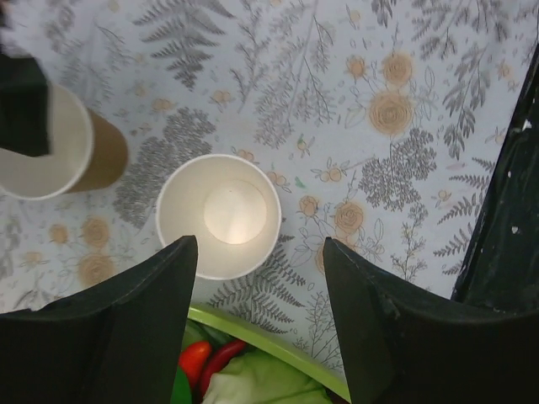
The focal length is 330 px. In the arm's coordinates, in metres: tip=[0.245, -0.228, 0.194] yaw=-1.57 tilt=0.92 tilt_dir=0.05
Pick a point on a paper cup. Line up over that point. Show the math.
Paper cup: at (87, 159)
Where the gripper would land: (268, 234)
Gap right in the picture ≈ -0.128 m
Gap up in the picture ≈ 0.052 m
Picture right, in the arm's axes = (cos(yaw), sin(yaw)) = (cos(-1.57), sin(-1.57)) = (0.001, -1.000)
Picture up, in the arm's axes = (-sin(yaw), cos(yaw)) = (1.000, 0.001)
Move = gap right · picture right + gap up · picture up = -0.128 · (0.001, -1.000) + 0.052 · (1.000, 0.001) = (0.052, 0.128) m
New position = tip + move = (0.245, -0.228) + (0.052, 0.128) = (0.297, -0.100) m
Distance to move = √(0.052² + 0.128²) = 0.138 m
Lined up already (within 0.02 m)? 0.138 ≥ 0.02, so no
